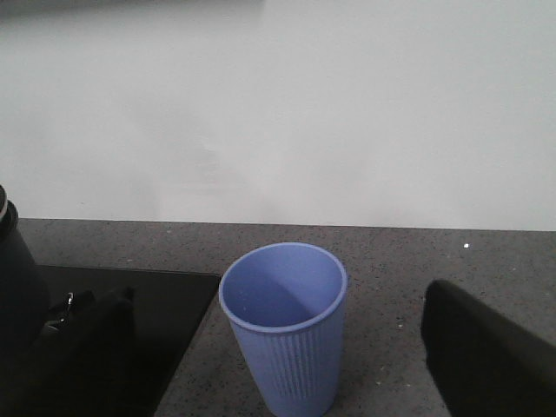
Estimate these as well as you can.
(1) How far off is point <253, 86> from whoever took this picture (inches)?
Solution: 17.7 inches
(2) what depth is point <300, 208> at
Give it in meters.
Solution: 0.516 meters
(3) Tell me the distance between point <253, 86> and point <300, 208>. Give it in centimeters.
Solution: 15.5 centimeters
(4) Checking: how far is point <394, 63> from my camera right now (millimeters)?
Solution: 407 millimeters
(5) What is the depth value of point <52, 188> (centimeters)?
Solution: 58.4 centimeters
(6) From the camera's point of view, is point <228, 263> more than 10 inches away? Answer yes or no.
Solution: yes
